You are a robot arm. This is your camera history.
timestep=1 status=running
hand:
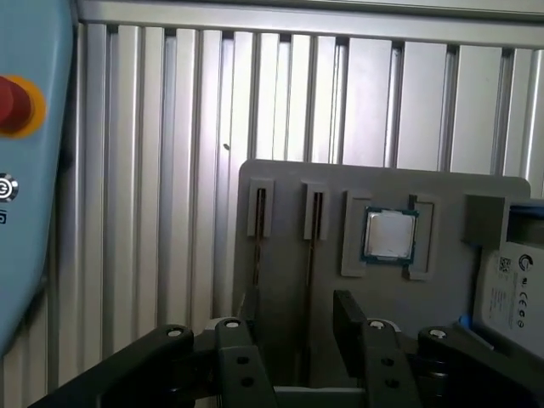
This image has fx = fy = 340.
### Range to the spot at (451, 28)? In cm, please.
23.1 cm

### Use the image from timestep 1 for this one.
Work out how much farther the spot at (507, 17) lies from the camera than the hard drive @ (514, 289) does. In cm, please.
3.5 cm

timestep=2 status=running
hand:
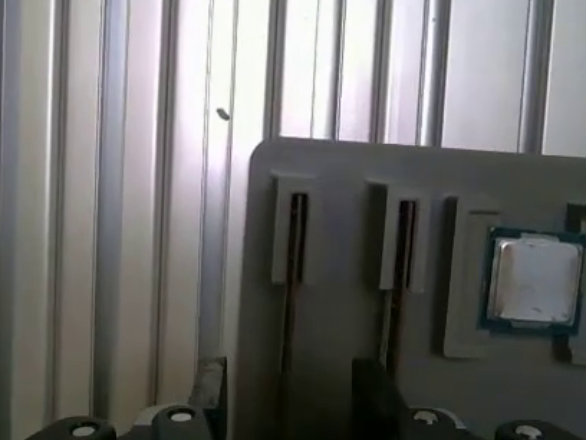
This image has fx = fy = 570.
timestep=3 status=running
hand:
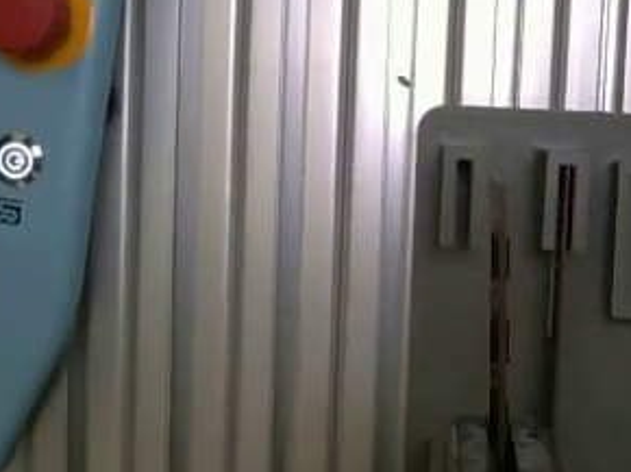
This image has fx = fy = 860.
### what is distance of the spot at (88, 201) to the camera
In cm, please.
31.2 cm

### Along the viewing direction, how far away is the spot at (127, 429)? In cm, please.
35.0 cm

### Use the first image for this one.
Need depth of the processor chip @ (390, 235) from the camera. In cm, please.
22.3 cm

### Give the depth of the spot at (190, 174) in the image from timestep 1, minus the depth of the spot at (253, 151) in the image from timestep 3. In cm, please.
-9.5 cm

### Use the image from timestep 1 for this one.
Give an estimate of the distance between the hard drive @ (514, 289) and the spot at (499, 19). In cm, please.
18.7 cm

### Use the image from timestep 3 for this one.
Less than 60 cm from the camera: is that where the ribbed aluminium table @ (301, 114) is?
Yes

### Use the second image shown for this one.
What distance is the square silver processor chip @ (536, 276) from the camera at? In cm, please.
20.6 cm

